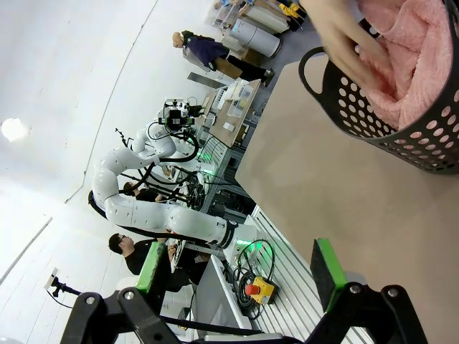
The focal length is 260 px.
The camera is 16.2 inches above the work surface.
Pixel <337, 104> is 7.5 inches above the work surface.
